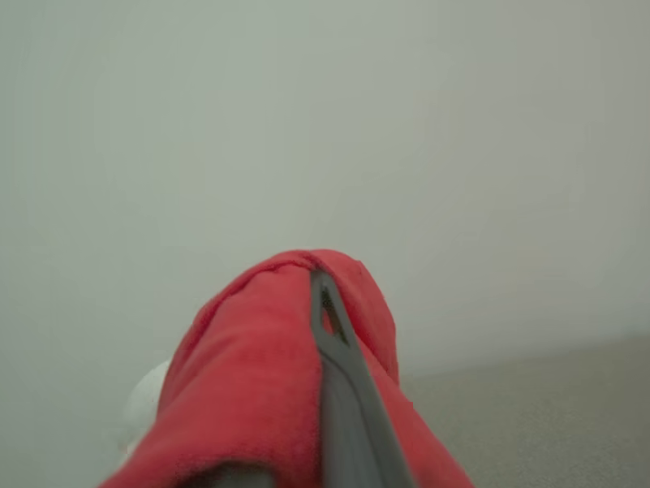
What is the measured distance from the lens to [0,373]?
559 millimetres

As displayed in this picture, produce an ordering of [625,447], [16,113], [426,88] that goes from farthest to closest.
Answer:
[426,88] > [16,113] > [625,447]

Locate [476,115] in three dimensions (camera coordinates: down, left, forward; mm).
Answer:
(-213, -250, 674)

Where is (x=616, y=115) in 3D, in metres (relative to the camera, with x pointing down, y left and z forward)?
(-0.233, -0.527, 0.732)

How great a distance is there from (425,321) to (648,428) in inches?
14.26

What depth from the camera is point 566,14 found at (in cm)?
67.0

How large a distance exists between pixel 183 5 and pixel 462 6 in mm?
422

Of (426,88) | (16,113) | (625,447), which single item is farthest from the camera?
(426,88)

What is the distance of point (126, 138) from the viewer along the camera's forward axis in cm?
55.4

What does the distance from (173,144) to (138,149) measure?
0.163 ft

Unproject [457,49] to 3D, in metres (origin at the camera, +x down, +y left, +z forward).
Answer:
(-0.310, -0.208, 0.644)

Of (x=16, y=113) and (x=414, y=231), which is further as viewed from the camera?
(x=414, y=231)

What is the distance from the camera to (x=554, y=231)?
75.2 centimetres

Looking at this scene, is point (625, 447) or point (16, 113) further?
point (16, 113)

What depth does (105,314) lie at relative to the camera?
1.922 ft

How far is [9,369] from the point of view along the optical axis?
1.842ft

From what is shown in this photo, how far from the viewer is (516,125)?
2.276 feet

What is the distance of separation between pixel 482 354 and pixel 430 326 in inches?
5.12

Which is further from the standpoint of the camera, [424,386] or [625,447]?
[424,386]

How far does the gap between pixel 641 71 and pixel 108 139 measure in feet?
2.996

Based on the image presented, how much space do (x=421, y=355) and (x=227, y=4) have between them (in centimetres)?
65.7

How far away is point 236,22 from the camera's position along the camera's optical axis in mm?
562

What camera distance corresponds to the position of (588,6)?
67.4 centimetres
